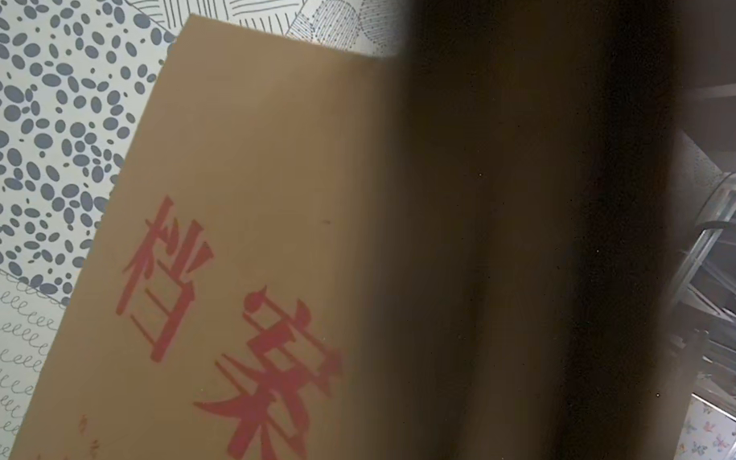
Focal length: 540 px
Input: how far away is the spot at (121,23) from the camera in this shot
(Unit: centimetres) Answer in a sentence.
Output: It's about 65.5 cm away.
Input: how far away is the spot at (65,137) from the camera in this shot
(Unit: centimetres) Answer in a sentence.
Output: It's about 66.0 cm away.
Input: how far away is the spot at (46,21) from the camera in this shot
(Unit: centimetres) Answer in a sentence.
Output: It's about 64.1 cm away.
Input: how far away is the spot at (269,6) from the camera in this shot
(Unit: centimetres) Answer in a sentence.
Output: It's about 68.3 cm away.
Input: how far away is the spot at (34,107) from the camera in this shot
(Unit: centimetres) Answer in a sentence.
Output: It's about 65.0 cm away.
Input: From the spot at (46,21), how far is the spot at (269,6) in centimetres? Answer in a sentence.
Output: My estimate is 25.6 cm.
